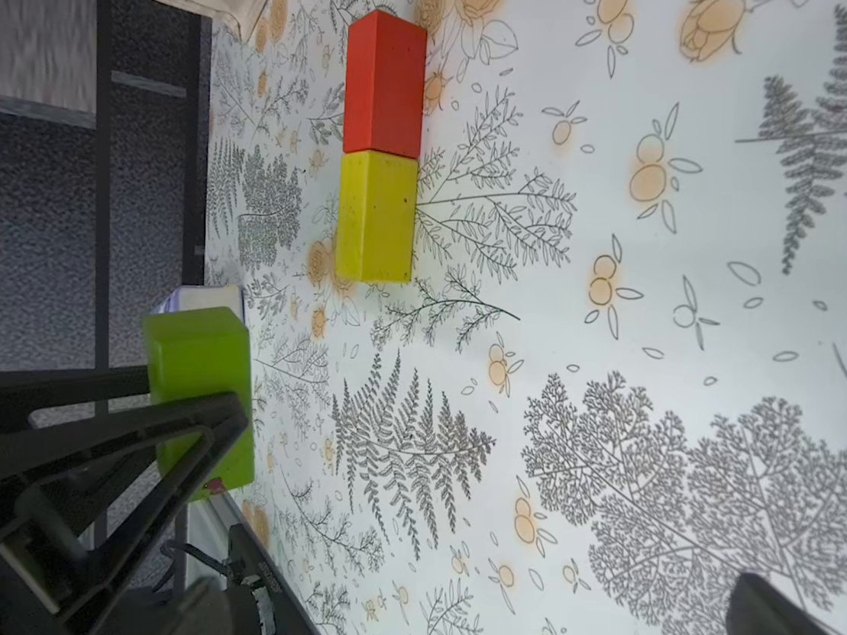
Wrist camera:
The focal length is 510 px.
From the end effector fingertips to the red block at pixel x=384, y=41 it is 0.228 m.
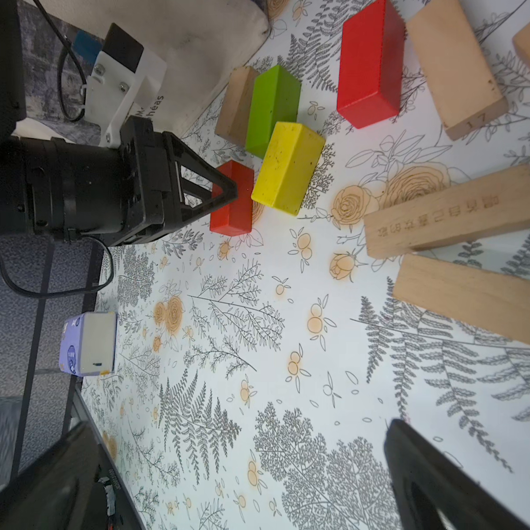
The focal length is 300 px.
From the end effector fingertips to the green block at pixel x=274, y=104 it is 0.227 m.
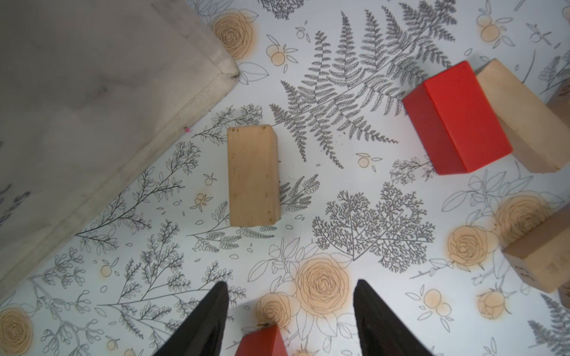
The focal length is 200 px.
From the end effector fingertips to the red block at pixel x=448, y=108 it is 0.134 m.
